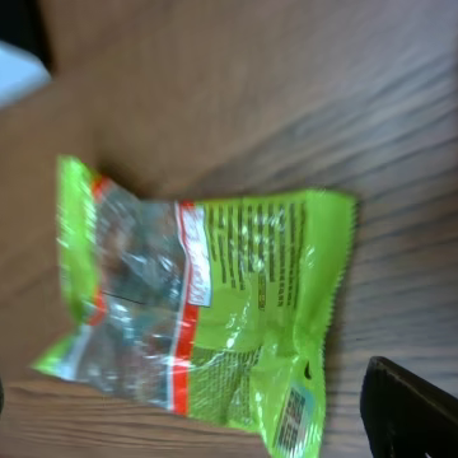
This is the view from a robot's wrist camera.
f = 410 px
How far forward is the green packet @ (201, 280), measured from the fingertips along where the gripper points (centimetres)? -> The green packet @ (201, 280) is 11 cm ahead.
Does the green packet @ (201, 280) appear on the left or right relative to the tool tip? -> Right, as far as I can tell.
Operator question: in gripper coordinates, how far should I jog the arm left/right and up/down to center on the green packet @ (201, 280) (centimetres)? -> Move 1 cm right and 4 cm down.
